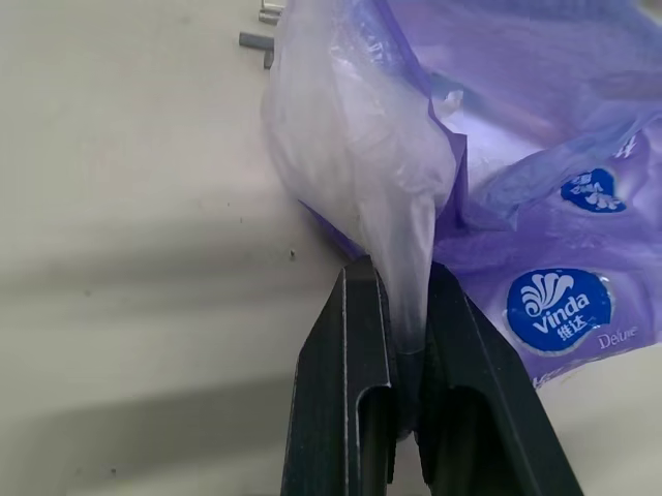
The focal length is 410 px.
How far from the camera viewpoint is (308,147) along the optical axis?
0.094 metres

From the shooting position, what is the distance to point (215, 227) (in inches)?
4.44

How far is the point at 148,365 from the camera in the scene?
0.309 ft

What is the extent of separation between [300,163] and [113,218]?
0.051m

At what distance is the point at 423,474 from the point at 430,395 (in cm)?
1.8

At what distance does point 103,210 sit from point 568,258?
4.85 inches

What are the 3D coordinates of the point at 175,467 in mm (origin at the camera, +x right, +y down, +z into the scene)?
(-33, 47, 88)

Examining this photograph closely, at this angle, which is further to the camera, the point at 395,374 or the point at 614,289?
the point at 614,289

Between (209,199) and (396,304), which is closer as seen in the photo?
(396,304)

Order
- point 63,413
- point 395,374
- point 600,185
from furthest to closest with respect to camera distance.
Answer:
point 600,185, point 63,413, point 395,374

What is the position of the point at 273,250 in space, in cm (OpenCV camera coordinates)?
(-1.5, 0.1, 11.5)

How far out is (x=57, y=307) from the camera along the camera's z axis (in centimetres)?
9.3

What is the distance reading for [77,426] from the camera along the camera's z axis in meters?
0.086

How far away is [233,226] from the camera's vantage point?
11.4 cm

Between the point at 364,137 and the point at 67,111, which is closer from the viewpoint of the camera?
the point at 364,137

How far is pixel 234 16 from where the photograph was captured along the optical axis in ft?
0.488

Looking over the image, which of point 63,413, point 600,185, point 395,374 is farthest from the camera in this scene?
point 600,185

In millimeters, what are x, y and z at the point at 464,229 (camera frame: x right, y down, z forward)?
(33, -4, 98)

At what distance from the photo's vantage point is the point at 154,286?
0.334ft

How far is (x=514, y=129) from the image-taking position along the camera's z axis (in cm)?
13.0
